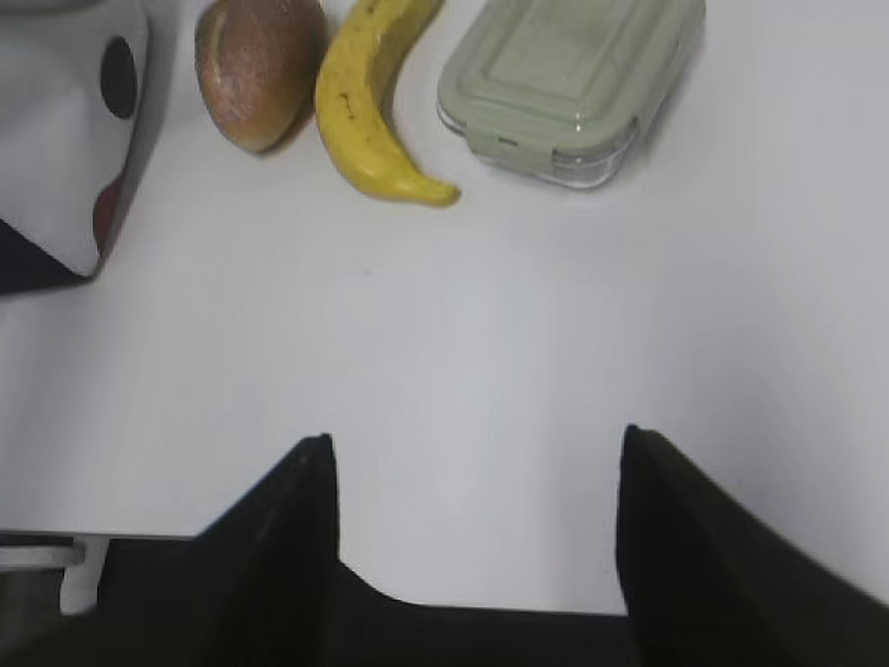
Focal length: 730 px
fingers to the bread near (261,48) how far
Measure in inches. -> 14.2 inches
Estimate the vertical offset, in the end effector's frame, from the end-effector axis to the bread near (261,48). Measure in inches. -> up 1.8 inches
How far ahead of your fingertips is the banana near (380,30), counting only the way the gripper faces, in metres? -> 0.364 metres
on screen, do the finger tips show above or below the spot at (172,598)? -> above
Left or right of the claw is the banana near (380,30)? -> left
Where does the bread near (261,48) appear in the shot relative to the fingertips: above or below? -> above
